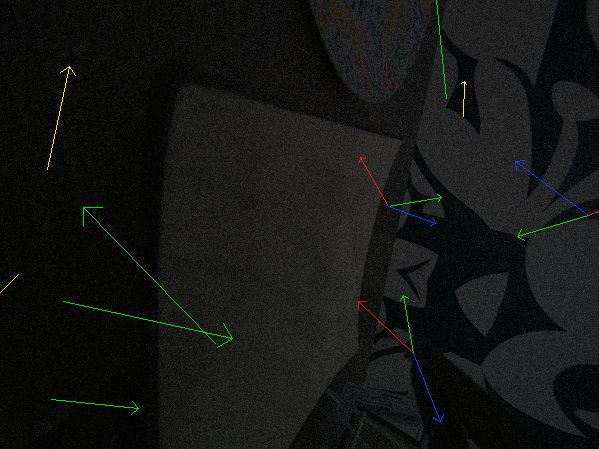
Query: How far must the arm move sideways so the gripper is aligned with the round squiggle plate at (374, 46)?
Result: About 7.1 centimeters to the right.
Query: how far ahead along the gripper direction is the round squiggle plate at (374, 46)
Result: Roughly 16.9 centimeters.
